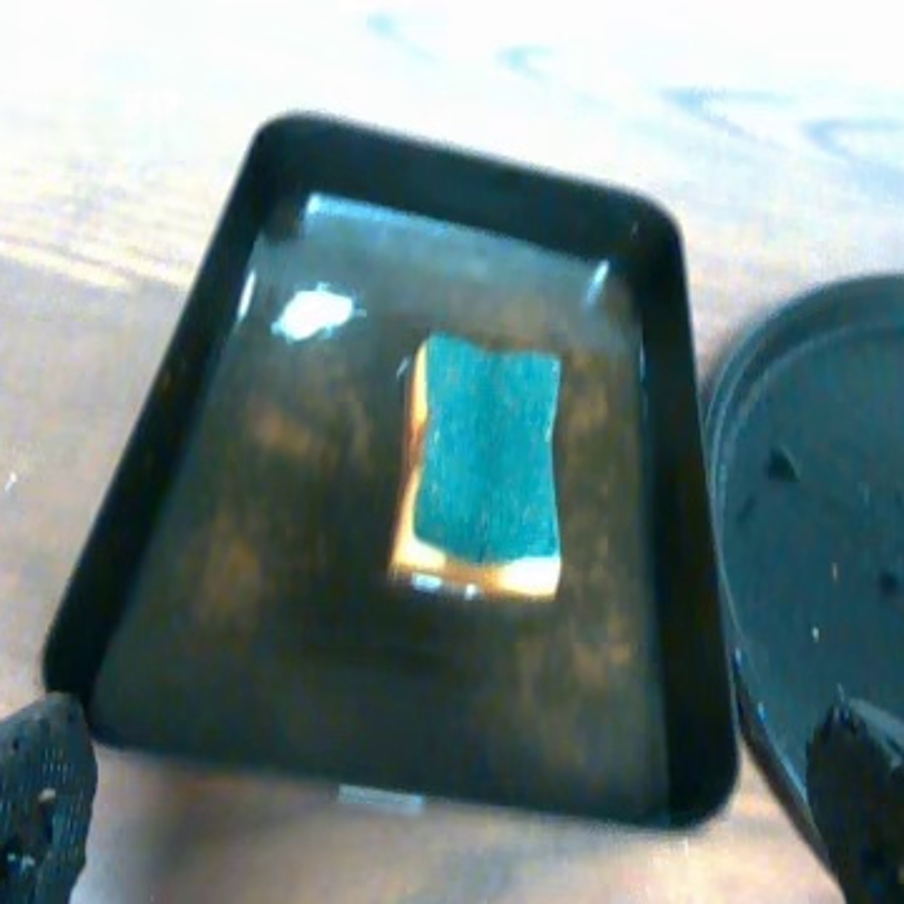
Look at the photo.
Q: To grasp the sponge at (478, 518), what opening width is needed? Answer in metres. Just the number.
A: 0.050
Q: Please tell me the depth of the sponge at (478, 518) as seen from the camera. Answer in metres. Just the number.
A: 0.260
